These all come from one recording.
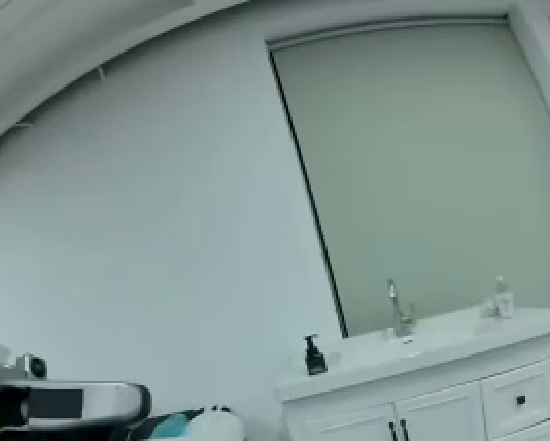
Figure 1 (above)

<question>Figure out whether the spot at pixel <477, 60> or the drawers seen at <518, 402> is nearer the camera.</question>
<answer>drawers seen at <518, 402></answer>
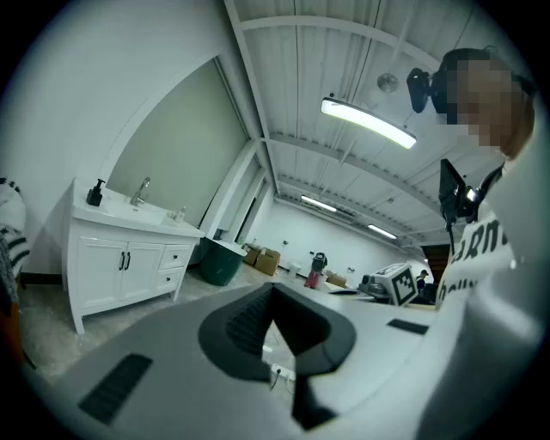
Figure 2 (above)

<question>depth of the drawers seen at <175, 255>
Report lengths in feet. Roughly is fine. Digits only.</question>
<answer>3</answer>
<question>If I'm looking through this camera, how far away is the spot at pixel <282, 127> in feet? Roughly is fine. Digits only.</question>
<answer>7</answer>
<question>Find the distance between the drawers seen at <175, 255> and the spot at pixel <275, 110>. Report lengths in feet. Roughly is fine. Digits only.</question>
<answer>8</answer>
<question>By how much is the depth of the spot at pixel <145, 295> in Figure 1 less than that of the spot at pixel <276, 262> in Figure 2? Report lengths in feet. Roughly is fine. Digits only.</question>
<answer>6</answer>
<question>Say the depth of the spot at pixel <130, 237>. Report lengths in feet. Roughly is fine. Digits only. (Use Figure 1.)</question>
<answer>5</answer>
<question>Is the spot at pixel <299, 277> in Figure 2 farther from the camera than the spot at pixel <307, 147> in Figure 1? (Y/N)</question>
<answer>Y</answer>
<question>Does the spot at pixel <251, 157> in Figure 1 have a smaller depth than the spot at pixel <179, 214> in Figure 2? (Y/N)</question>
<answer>N</answer>
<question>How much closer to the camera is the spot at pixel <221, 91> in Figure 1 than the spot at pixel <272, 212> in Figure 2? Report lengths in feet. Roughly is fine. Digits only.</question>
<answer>10</answer>
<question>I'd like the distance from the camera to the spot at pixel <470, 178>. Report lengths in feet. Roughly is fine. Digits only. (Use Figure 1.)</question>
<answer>5</answer>
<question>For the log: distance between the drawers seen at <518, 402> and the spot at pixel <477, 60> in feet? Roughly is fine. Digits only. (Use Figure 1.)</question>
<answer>6</answer>
